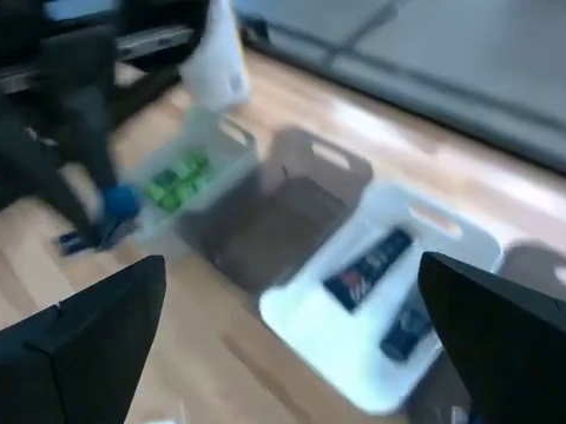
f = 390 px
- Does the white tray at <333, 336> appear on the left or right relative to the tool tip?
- Confirmed: right.
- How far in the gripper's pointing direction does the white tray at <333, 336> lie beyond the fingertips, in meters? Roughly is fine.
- Estimated 0.23 meters.
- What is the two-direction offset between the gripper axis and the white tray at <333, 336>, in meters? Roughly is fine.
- It's 0.06 meters to the right and 0.20 meters down in the gripper's frame.
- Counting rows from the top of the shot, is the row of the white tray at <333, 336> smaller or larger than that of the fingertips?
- The row number is larger for the white tray at <333, 336>.
